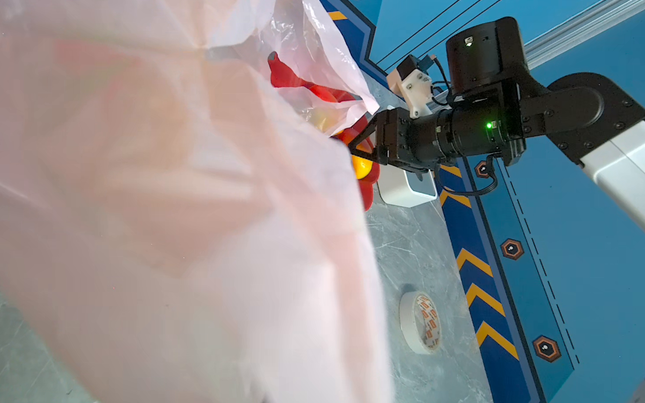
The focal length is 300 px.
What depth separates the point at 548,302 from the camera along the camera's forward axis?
2.292 feet

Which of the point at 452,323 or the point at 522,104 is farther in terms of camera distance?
the point at 452,323

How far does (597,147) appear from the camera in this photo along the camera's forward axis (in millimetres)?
279

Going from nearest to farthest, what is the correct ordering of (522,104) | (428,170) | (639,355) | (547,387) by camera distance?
1. (522,104)
2. (428,170)
3. (639,355)
4. (547,387)

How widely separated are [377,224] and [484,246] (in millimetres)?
391

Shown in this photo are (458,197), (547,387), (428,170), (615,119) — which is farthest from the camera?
(458,197)

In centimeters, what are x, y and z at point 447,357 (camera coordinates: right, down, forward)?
(23.0, 27.2, 59.7)

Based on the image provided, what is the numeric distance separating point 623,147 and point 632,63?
59.6cm

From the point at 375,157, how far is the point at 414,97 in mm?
91

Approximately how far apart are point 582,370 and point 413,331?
405 millimetres

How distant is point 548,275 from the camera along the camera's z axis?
705 millimetres

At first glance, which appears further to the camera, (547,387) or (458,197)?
(458,197)

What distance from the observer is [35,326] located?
0.19 meters

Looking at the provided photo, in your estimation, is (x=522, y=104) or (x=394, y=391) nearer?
(x=522, y=104)

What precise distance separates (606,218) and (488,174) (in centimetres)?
23.3

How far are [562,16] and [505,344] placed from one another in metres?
0.71

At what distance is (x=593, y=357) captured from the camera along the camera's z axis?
25.35 inches

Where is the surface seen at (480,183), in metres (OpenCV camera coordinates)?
(0.411, -0.047, 0.825)

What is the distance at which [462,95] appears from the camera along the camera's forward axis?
338mm

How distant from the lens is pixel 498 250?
77.4 centimetres

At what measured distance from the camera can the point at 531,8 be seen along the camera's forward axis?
0.67m

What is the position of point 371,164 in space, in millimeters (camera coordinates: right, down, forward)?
(77, -58, 492)

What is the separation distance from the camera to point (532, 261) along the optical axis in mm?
727
